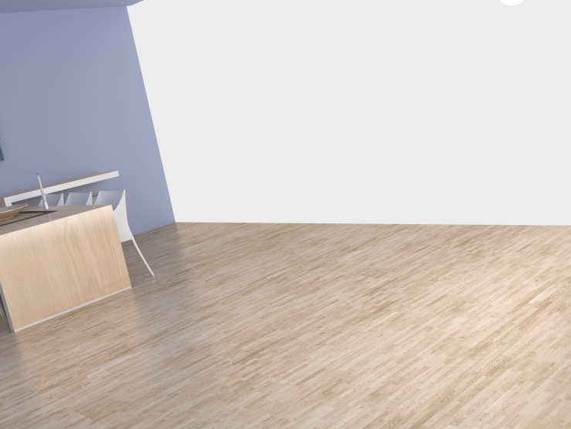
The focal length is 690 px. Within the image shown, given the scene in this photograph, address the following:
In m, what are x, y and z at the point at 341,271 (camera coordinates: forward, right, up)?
(5.01, 0.41, -0.42)

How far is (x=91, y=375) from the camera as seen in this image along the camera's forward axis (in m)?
3.89

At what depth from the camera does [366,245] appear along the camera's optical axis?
565 centimetres

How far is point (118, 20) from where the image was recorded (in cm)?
832

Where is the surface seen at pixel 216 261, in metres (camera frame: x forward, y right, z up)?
(6.17, -0.62, -0.42)

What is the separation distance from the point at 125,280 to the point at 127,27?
3.90 m

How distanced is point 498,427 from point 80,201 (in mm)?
5024

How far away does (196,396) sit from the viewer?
10.9 ft

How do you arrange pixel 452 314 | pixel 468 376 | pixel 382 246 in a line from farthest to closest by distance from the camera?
1. pixel 382 246
2. pixel 452 314
3. pixel 468 376

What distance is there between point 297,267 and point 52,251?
1.89 metres

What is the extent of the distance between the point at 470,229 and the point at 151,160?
4.51 m

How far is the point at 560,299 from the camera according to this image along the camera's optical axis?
11.9 ft

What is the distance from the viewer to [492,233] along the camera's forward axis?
524 centimetres

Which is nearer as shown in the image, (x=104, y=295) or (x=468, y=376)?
(x=468, y=376)

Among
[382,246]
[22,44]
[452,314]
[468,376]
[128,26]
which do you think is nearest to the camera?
[468,376]

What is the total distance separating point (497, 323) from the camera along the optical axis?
347 cm

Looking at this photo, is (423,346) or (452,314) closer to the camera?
(423,346)

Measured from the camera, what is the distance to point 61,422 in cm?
334

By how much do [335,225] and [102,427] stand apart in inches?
152

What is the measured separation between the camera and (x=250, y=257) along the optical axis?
603 cm

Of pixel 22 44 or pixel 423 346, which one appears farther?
pixel 22 44

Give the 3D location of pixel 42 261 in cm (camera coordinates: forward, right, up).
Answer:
(527, -184, -36)

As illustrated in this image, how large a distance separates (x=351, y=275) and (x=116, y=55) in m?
4.83
